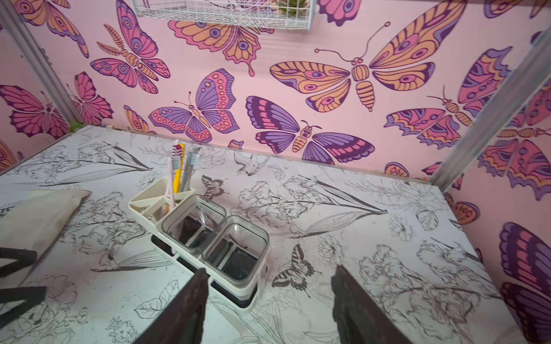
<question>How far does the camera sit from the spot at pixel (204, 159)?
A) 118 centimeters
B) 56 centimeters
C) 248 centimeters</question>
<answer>B)</answer>
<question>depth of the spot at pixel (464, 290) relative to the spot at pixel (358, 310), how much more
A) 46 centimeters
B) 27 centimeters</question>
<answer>B)</answer>
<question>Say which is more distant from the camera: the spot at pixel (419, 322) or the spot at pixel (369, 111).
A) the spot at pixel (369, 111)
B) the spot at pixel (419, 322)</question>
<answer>A)</answer>
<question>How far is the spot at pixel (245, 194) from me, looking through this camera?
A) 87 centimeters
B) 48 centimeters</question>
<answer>B)</answer>
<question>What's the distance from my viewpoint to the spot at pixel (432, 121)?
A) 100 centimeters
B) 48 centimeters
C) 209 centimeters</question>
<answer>B)</answer>
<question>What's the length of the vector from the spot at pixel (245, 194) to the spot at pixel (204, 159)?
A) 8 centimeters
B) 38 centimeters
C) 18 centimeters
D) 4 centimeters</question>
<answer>C)</answer>
